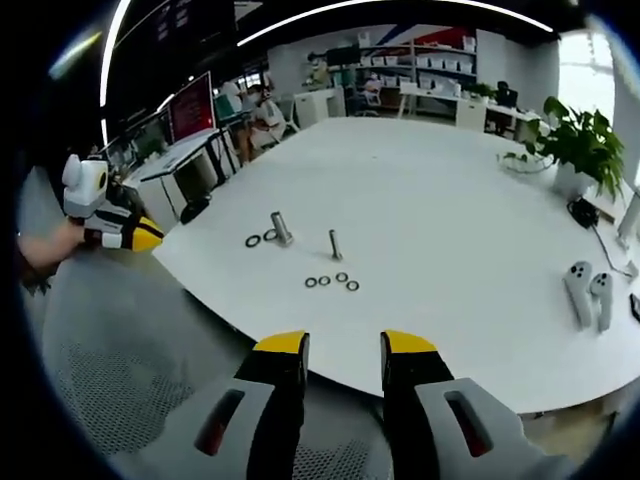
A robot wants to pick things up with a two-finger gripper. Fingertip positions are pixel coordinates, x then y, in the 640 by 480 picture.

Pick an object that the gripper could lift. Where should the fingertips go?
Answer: [[270, 230], [290, 225]]

